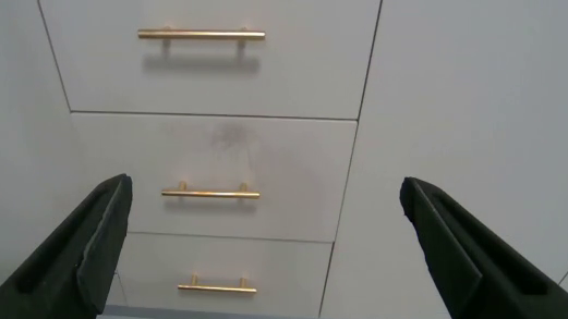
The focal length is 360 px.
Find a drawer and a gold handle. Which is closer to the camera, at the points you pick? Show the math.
Drawer: pixel (291, 75), depth ≈ 44.6 cm
Gold handle: pixel (194, 286), depth ≈ 71.5 cm
Compare the depths: 44.6 < 71.5
Answer: drawer
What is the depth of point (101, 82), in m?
0.470
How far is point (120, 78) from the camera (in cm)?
46.6
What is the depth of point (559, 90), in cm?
43.2
